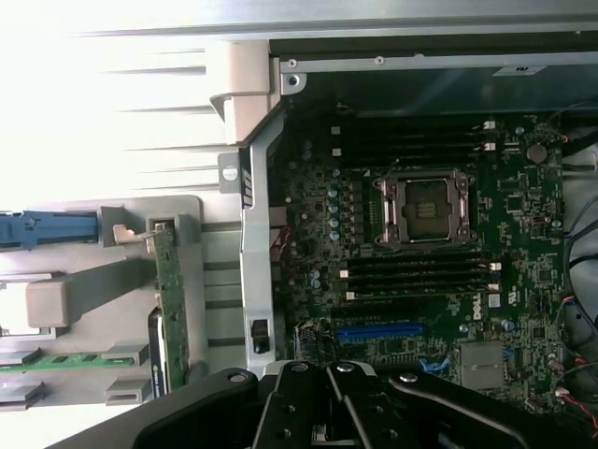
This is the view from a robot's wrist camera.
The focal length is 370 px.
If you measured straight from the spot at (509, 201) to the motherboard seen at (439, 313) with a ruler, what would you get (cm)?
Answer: Roughly 13.2 cm.
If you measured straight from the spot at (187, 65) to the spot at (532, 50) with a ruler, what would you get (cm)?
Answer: Roughly 29.9 cm.
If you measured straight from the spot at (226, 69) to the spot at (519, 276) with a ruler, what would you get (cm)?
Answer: Roughly 33.9 cm.
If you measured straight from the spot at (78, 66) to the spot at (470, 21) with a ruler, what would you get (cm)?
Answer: Roughly 40.2 cm.
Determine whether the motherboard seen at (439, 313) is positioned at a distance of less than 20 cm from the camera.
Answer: No.
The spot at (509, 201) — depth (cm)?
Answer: Roughly 36.5 cm.
